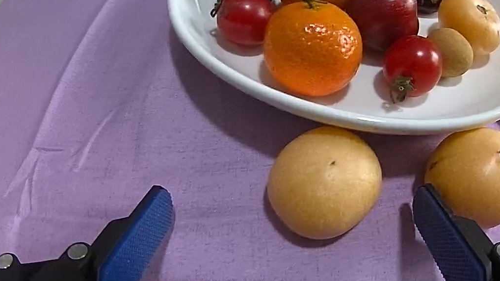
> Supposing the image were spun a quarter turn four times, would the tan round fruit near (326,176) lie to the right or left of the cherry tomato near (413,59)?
Left.
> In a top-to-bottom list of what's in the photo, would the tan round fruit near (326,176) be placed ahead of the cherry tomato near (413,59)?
No.
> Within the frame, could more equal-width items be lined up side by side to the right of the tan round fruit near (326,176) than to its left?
No.
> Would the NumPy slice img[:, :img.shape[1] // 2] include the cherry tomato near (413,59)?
No.
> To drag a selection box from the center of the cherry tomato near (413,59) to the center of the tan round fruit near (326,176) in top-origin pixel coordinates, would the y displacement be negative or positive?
Positive.
